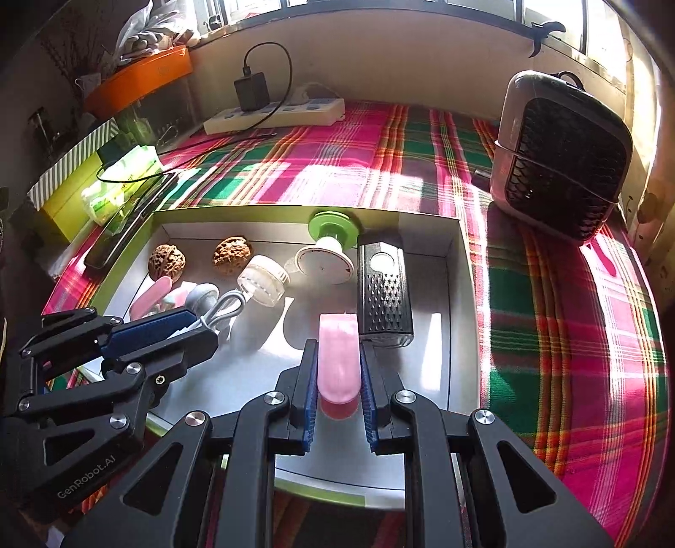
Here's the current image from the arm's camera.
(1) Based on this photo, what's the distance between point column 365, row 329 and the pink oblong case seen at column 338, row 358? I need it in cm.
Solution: 2.3 cm
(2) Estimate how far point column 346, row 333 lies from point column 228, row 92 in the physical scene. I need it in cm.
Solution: 59.1 cm
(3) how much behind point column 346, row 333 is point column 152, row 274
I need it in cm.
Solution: 4.4 cm
